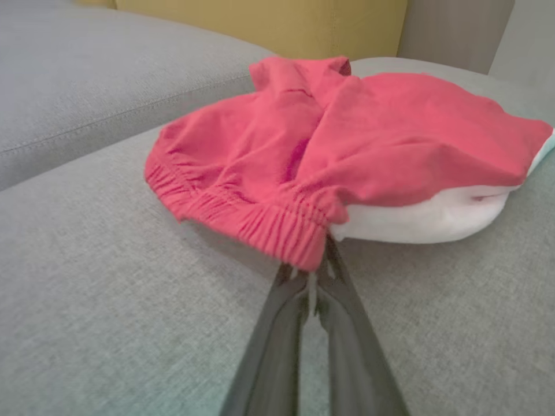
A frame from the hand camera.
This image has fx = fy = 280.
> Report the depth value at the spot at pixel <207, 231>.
It's about 157 mm away.
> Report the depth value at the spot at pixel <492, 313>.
It's about 113 mm away.
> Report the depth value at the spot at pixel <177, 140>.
It's about 171 mm away.
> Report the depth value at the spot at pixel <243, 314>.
It's about 120 mm away.
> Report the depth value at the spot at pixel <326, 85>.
It's about 255 mm away.
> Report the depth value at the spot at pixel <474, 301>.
It's about 117 mm away.
